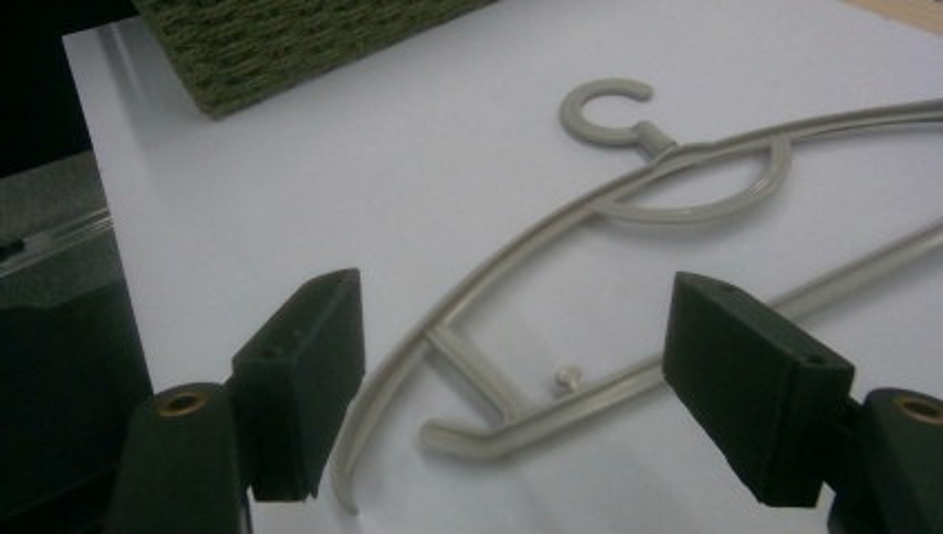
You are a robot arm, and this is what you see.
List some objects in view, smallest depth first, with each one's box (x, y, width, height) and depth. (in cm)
1. gray plastic clothes hanger: [331, 80, 612, 434]; 18.2 cm
2. green woven basket: [133, 0, 363, 118]; 30.5 cm

